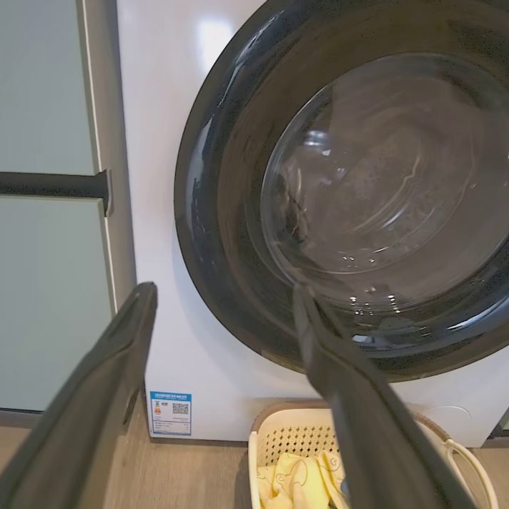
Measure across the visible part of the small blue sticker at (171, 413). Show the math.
True size ≈ 6.7 cm
Endpoints: (151, 413), (191, 413)
Size in pixels = 191 - 151 = 40 px
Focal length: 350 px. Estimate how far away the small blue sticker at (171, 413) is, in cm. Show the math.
Distance = focal length * true size / size in pixels = 350 * 6.7 / 40 = 58.6 cm
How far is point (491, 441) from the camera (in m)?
0.643
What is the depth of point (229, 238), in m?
0.400
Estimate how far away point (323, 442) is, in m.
0.566
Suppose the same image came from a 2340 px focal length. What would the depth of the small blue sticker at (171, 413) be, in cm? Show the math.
Distance = focal length * true size / size in pixels = 2340 * 6.7 / 40 = 391.9 cm
